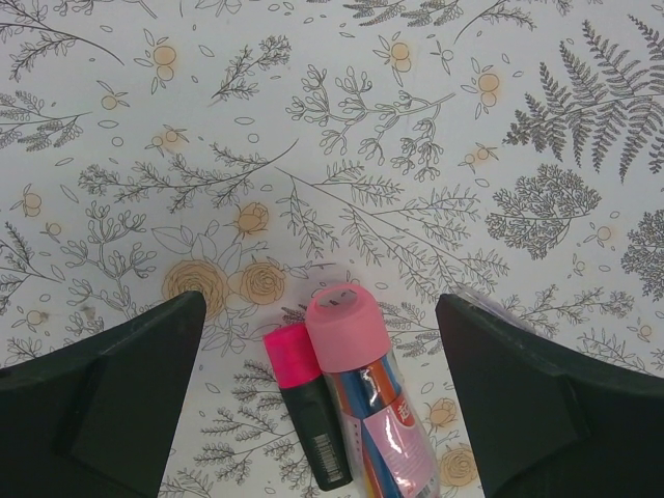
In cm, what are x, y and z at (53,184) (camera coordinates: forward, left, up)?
(23.7, 15.9, 4.0)

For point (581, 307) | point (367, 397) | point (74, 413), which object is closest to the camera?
point (74, 413)

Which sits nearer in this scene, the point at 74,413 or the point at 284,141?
the point at 74,413

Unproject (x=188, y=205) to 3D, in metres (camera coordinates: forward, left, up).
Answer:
(0.243, 0.081, 0.028)

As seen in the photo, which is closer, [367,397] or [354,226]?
[367,397]

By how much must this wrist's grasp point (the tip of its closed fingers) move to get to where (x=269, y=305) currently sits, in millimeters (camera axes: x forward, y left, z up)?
(101, 32, -14)

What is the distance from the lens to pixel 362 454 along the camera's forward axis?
0.722 ft

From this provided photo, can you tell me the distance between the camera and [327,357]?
0.220m

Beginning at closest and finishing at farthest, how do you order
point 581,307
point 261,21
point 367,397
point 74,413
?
1. point 74,413
2. point 367,397
3. point 261,21
4. point 581,307

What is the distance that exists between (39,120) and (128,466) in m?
0.223

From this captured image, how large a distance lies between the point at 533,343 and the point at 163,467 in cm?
10.6

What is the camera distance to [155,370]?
109mm

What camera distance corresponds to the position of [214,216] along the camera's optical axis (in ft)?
0.801

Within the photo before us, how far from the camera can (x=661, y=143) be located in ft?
0.844

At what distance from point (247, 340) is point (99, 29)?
20.2cm

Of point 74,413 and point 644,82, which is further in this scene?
point 644,82

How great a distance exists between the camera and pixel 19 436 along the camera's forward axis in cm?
6.2

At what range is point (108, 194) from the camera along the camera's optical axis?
0.239m

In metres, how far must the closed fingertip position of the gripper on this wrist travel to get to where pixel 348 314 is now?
0.068

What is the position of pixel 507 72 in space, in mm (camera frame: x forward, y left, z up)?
(248, -113, 111)

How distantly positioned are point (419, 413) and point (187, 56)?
261 millimetres

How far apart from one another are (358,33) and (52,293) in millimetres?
240

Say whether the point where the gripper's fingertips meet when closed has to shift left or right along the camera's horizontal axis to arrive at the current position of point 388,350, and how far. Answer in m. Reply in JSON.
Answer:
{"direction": "right", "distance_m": 0.037}

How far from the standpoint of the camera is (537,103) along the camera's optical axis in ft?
0.822

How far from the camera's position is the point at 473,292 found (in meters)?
0.253

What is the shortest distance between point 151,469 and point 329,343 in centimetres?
12.0

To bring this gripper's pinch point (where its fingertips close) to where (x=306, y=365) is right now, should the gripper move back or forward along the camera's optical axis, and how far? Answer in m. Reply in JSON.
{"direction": "forward", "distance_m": 0.088}
